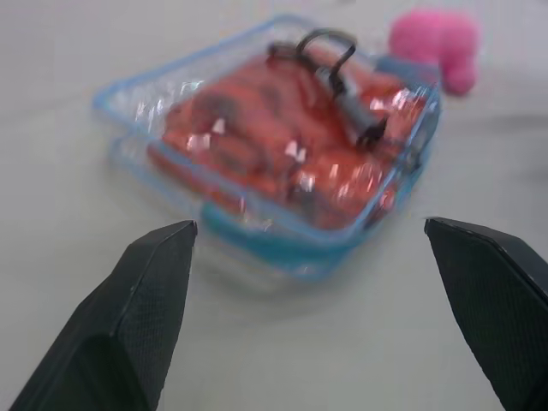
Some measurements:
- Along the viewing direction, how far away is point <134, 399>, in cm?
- 6.2 cm
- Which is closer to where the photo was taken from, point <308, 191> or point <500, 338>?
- point <500, 338>
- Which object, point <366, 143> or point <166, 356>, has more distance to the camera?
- point <366, 143>
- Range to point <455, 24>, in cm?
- 34.6 cm
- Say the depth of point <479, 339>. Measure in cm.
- 7.4 cm
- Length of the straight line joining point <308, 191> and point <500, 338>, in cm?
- 13.9 cm
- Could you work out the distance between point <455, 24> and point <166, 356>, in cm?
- 41.1 cm
